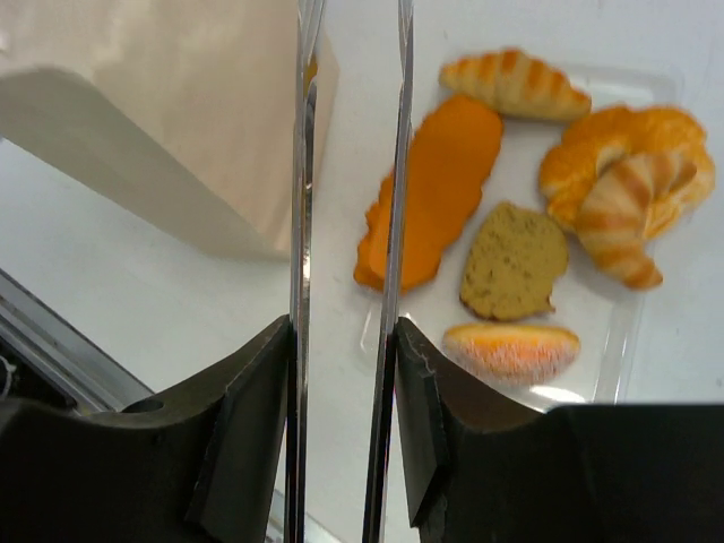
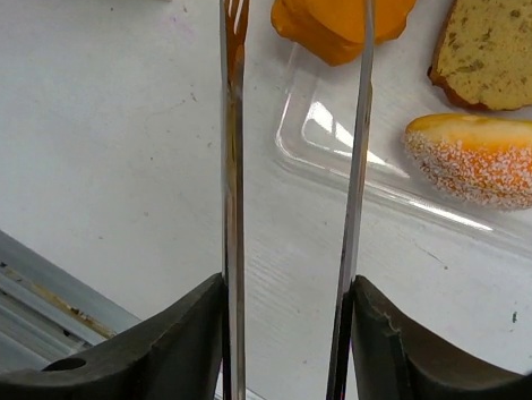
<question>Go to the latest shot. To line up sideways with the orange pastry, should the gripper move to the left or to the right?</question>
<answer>Right</answer>
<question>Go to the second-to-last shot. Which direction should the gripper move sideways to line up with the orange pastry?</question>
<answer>Right</answer>
